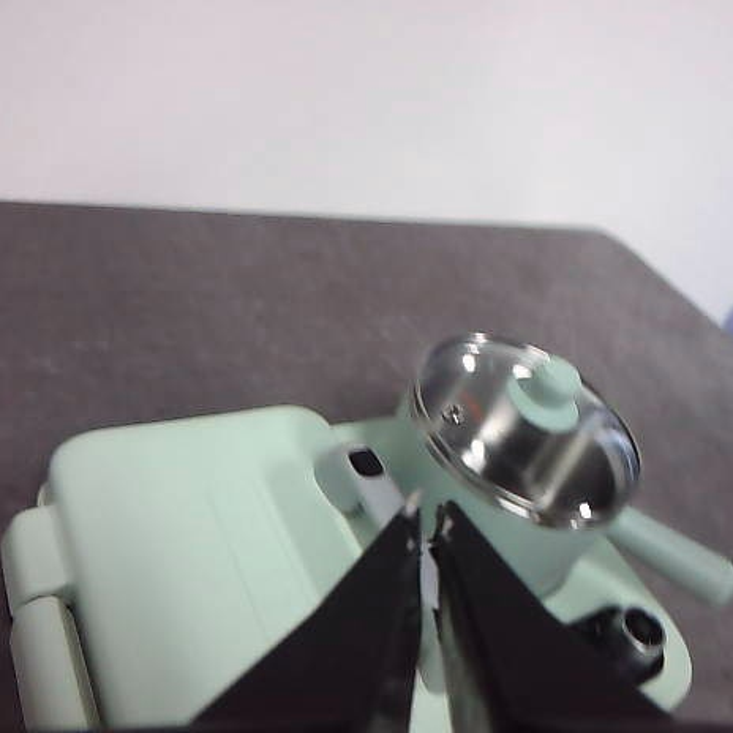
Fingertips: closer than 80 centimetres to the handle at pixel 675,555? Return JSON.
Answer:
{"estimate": true}
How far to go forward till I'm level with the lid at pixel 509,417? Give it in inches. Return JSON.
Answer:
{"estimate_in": 11.7}
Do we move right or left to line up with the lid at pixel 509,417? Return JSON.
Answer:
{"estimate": "right"}
